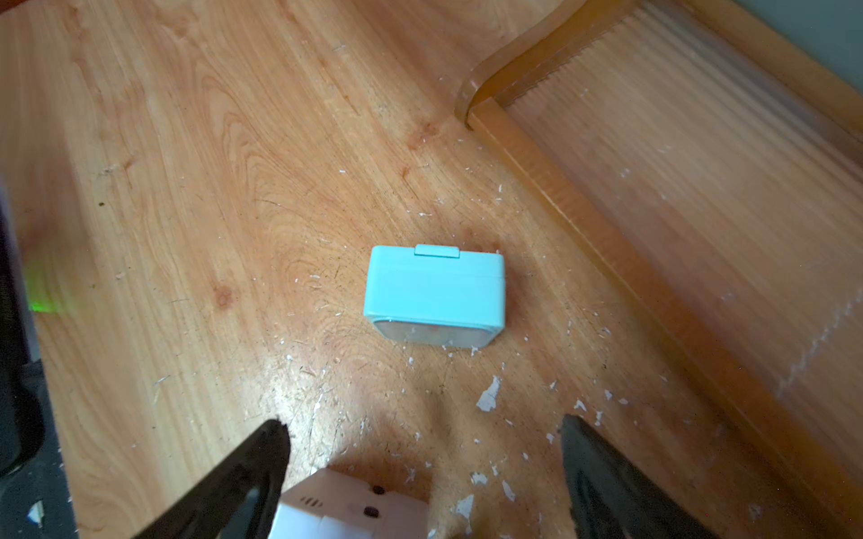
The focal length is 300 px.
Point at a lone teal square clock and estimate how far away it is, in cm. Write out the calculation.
Pixel: (434, 291)
Endpoints: (365, 291), (505, 300)
Apparent size = sqrt((505 - 365)**2 + (300 - 291)**2) = 140 px
Real size ~ 5.9 cm
Distance from the camera = focal length * real size / apparent size = 300 * 5.9 / 140 = 12.6 cm
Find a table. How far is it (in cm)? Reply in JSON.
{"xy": [187, 187], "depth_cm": 22.0}
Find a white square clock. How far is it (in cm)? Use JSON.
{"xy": [350, 507], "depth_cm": 12.5}
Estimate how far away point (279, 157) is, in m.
0.221
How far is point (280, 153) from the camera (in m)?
0.222
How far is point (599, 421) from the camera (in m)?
0.165
